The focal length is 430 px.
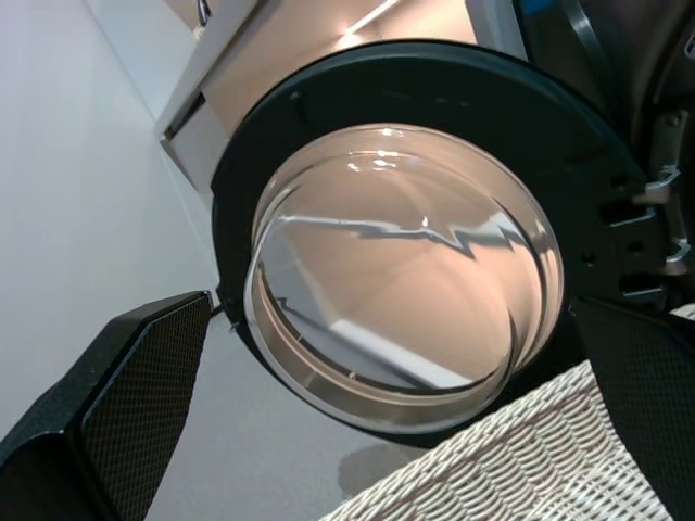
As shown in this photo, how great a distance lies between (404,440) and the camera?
1.331ft

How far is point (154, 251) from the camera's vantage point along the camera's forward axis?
159.6 cm

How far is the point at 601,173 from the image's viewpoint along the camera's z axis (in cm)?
29.5

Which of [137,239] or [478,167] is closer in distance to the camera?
[478,167]

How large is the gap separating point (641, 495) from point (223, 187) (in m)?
0.40

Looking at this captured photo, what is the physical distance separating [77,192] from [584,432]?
160.1 centimetres

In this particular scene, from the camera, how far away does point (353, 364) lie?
0.43m

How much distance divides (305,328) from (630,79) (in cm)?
33.5

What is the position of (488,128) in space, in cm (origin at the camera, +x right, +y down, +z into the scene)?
(10.3, -9.8, 30.6)

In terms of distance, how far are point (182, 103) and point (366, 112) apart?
878mm

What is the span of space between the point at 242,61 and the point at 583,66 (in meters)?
0.57

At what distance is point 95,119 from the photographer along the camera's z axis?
1406 mm

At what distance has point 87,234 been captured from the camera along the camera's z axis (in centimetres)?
146.9

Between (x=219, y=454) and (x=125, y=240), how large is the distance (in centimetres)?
90.7

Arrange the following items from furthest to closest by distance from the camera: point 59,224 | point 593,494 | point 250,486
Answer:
point 59,224 > point 250,486 > point 593,494

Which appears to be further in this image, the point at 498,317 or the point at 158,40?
the point at 158,40

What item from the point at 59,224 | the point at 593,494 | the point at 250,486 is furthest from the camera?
the point at 59,224

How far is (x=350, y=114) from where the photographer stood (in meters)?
0.34

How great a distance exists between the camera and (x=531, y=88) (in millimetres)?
285

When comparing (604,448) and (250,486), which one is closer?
(604,448)

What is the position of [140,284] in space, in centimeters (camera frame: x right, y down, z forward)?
(-76.2, 7.5, 159.2)

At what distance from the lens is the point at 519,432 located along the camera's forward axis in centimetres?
26.9

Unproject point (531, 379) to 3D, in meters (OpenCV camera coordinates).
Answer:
(0.165, 0.101, 0.373)
